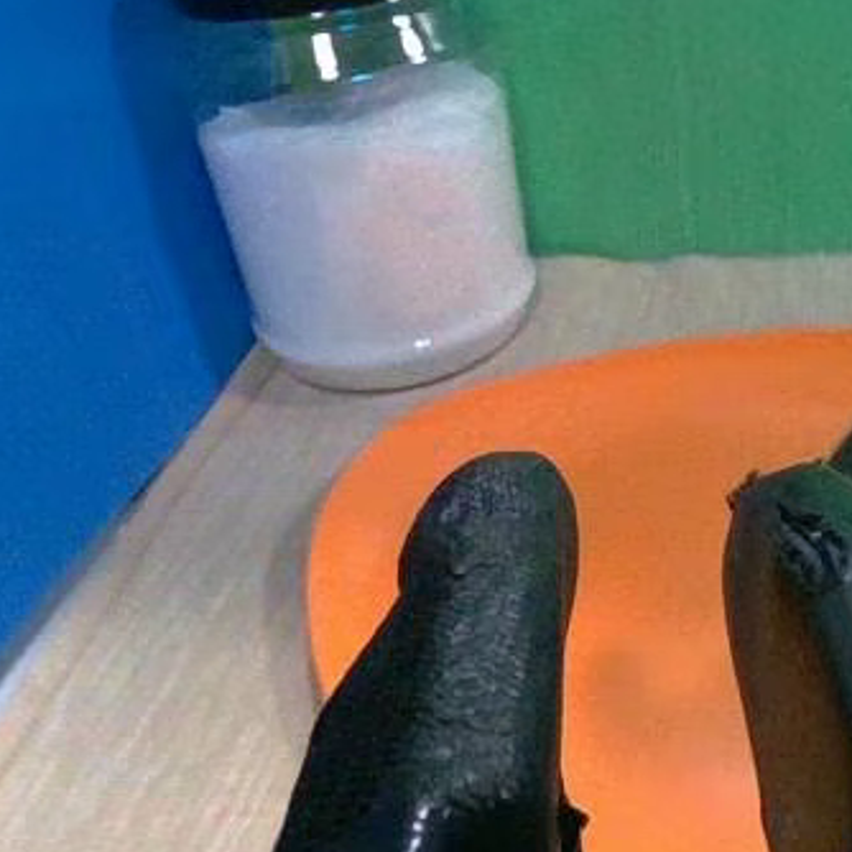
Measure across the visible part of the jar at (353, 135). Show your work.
Physical span ~ 10.8 cm
Opposite edges: (207, 167), (504, 103)
Span in the image = sqrt((504 - 207)**2 + (167 - 103)**2) = 304 px
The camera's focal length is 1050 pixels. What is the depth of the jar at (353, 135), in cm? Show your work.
Depth = focal length * physical span / span in the image = 1050 * 10.8 / 304 = 37.3 cm
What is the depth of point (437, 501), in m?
0.09
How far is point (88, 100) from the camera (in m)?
0.34
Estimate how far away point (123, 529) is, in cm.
34.6
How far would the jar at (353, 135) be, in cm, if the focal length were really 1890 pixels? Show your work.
Depth = focal length * physical span / span in the image = 1890 * 10.8 / 304 = 67.1 cm
